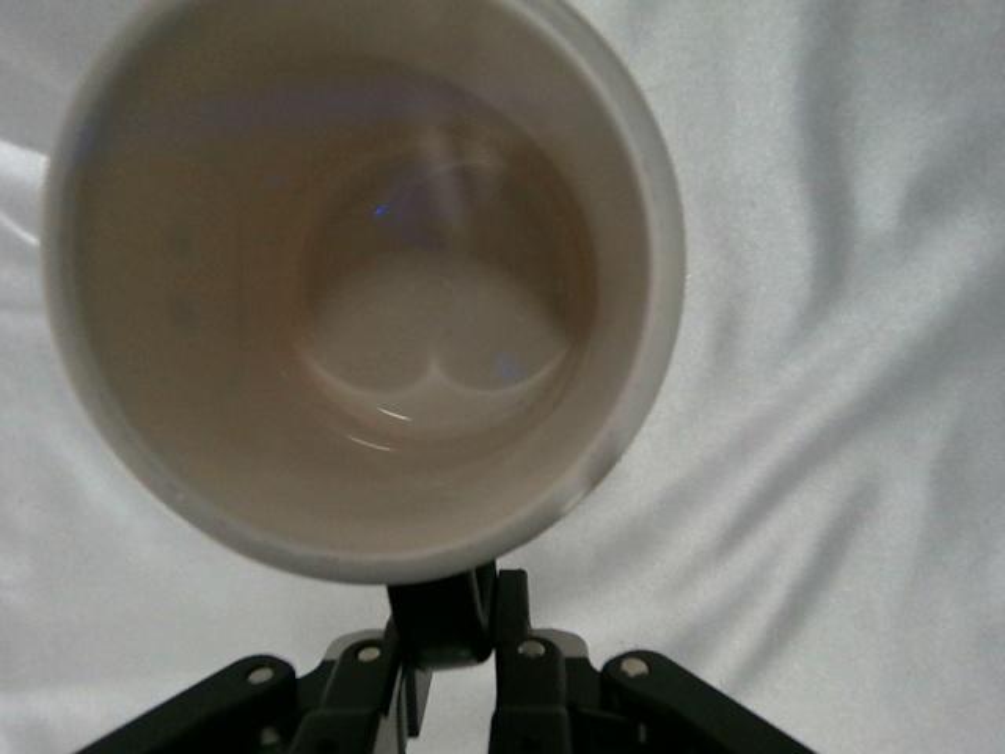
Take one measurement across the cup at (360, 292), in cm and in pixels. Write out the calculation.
True span ≈ 14.6 cm
Endpoints: (47, 292), (682, 292)
Apparent span = 682 - 47 = 635 px
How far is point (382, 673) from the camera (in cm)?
11.1
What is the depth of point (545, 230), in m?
0.162
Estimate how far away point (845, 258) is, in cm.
17.6
